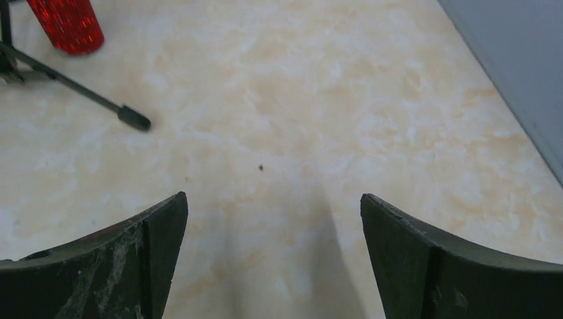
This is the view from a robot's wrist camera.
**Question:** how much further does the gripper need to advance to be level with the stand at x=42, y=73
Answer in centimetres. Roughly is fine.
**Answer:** about 8 centimetres

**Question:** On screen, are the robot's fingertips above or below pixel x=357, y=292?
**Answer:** above

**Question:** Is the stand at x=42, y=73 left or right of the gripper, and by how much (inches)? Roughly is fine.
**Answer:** left by 6 inches

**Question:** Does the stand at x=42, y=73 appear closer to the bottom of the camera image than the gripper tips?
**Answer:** no

